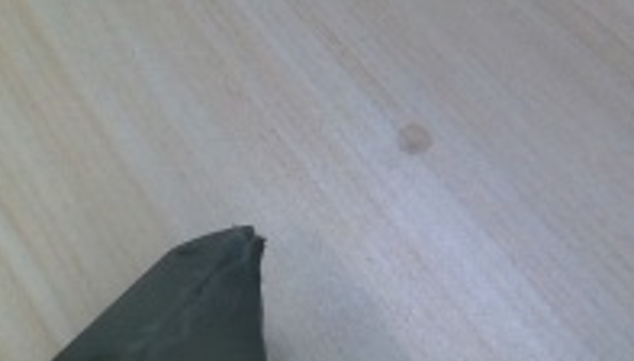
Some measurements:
How far from the camera would you say the spot at (82, 220) is (millimetres)? Tell me briefly.
Approximately 129 millimetres.
Depth of the spot at (400, 198) from the viewer (millimetres)? Tell me briefly.
Approximately 120 millimetres.
Tell me the distance between the camera and the spot at (419, 14). Measure in millimetres. Tell me briefly.
It's roughly 143 millimetres from the lens.
